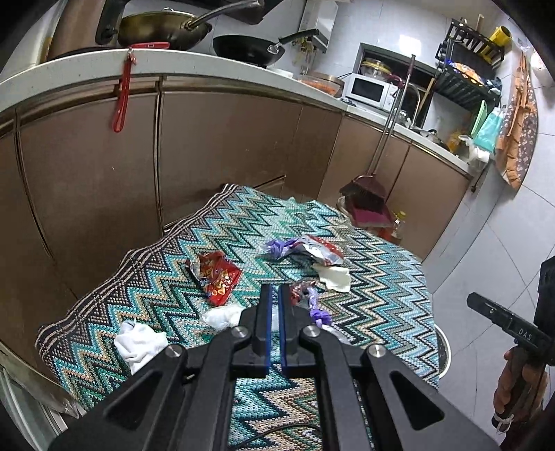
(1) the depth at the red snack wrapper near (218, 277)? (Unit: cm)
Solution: Approximately 31.1cm.
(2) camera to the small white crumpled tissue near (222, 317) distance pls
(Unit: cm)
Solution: Approximately 24.6cm.
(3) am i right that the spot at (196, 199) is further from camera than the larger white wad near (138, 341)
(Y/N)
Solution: Y.
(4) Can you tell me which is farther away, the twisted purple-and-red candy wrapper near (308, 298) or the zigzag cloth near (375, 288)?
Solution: The zigzag cloth.
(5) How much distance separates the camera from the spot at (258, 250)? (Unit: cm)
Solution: Approximately 40.4cm.
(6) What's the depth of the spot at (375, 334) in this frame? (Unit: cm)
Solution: Approximately 29.4cm.
